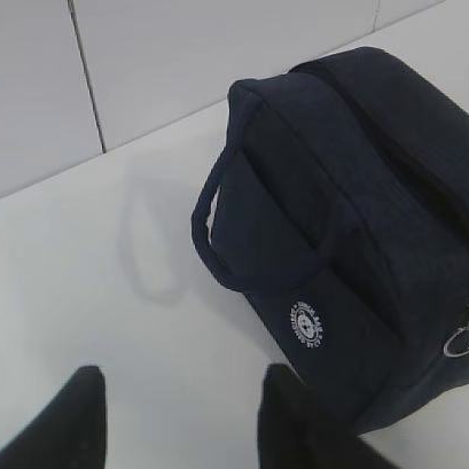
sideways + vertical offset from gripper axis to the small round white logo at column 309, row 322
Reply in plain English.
In the gripper frame, pointing the fingers straight at the small round white logo at column 309, row 322 calls for a shift of 8.7 cm right and 10.0 cm down.

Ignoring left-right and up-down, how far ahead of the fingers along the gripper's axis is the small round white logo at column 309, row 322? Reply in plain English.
The axial distance from the jaws to the small round white logo at column 309, row 322 is 23.5 cm.

